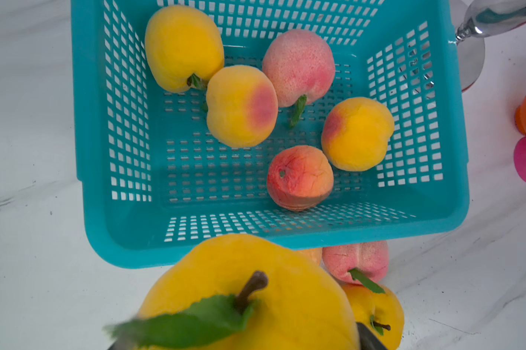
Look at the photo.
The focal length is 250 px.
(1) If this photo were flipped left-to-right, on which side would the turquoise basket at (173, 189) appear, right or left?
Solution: right
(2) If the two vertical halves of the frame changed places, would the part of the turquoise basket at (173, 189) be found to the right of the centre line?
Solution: yes
